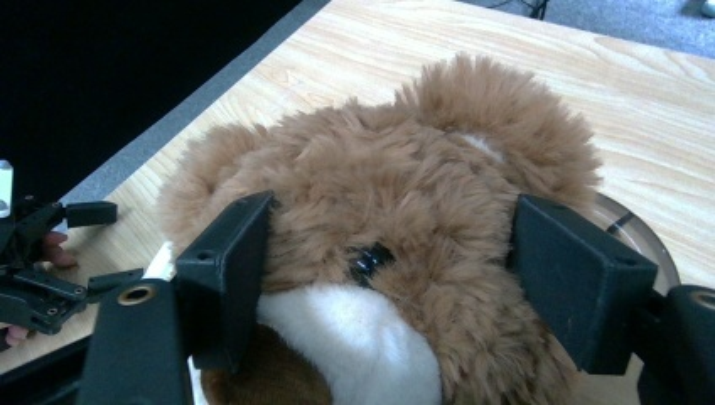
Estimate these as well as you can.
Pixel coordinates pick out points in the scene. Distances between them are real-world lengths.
Operator: The point at (129, 134) is how far from the point at (678, 201)?
Robot: 1052 millimetres
Operator: The point at (336, 24) farther than the point at (86, 311) by?
Robot: 145 millimetres
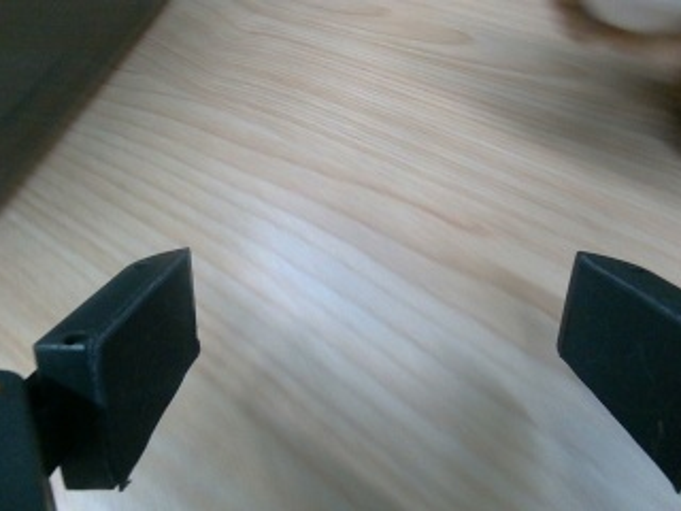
Operator: The point at (333, 446) is how far from the point at (379, 350)?
Robot: 27 millimetres
Operator: The point at (81, 128) farther than the point at (305, 201) by?
Robot: 24 millimetres
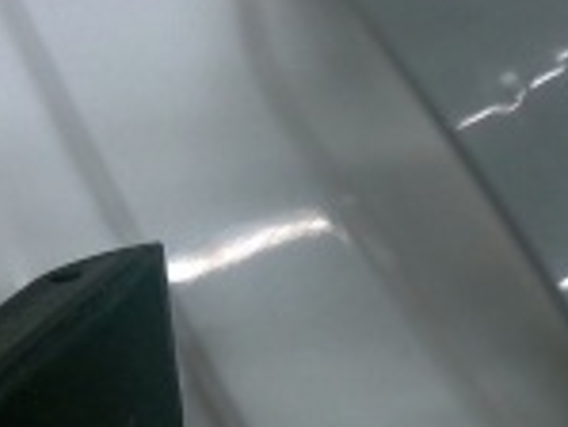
Operator: The point at (131, 135) is how far from the point at (200, 337)?
Robot: 33 millimetres
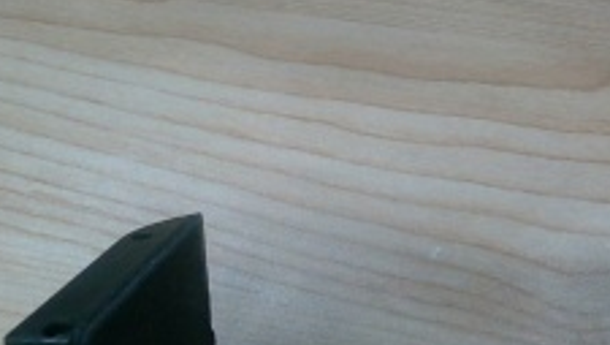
Operator: The point at (250, 69) is how far from the point at (427, 71)?
Robot: 47 millimetres
